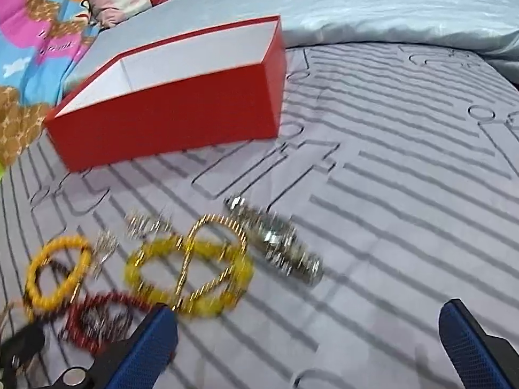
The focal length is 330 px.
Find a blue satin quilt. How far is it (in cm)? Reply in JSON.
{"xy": [413, 11], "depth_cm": 43.8}
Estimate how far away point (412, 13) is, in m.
0.429
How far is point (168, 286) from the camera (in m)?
0.179
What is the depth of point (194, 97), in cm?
23.3
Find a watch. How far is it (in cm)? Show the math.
Pixel: (277, 242)
Edge pixels: (259, 251), (292, 225)
Size in the image = √((292 - 259)² + (251 - 225)²) = 42 px
Real size ≈ 2.5 cm
Distance = focal length × real size / size in the image = 330 × 2.5 / 42 = 19.6 cm
